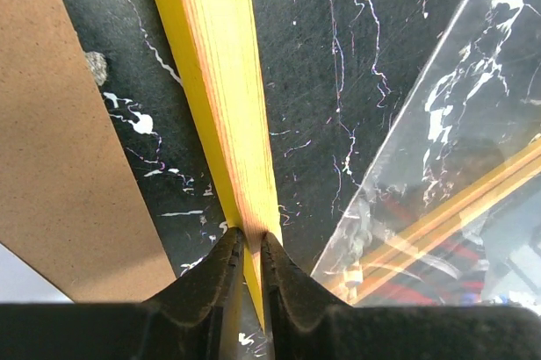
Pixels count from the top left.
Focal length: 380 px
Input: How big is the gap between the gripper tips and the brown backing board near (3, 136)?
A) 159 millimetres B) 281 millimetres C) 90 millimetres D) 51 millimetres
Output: C)
